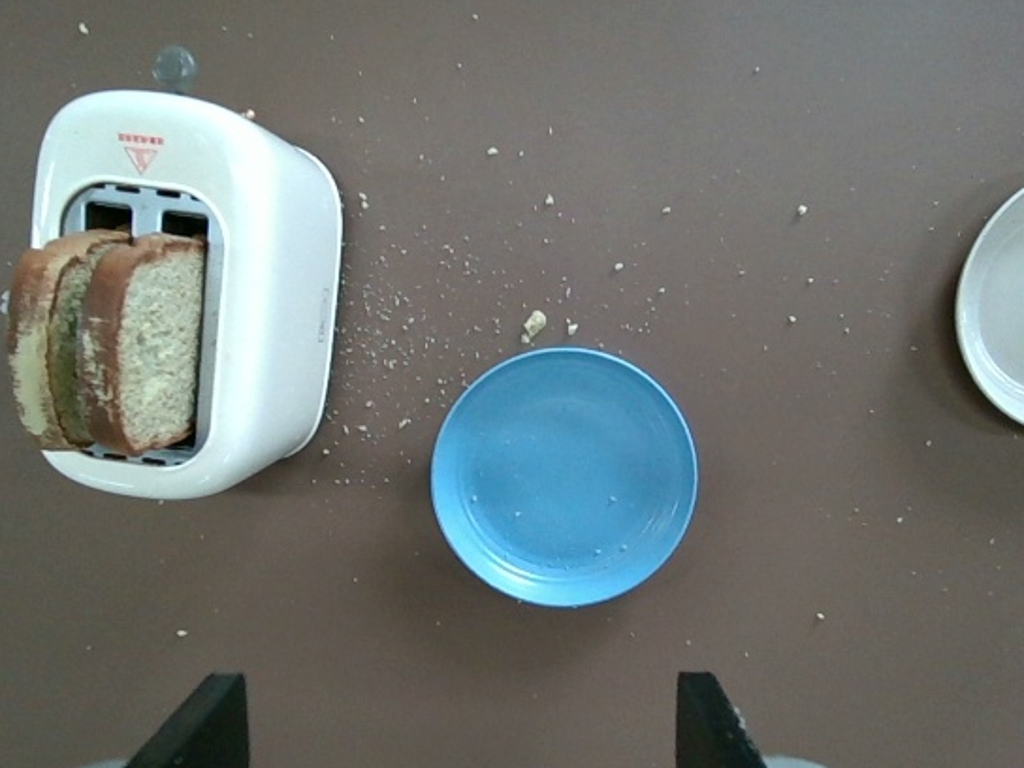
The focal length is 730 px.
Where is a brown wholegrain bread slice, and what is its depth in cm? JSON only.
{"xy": [55, 272], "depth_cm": 32.9}
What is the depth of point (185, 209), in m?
0.39
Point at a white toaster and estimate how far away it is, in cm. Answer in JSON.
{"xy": [151, 160], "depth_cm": 37.9}
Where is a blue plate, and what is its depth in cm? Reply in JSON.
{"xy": [565, 460], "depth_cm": 55.8}
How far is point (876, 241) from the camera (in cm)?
53.4
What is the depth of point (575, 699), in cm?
59.4
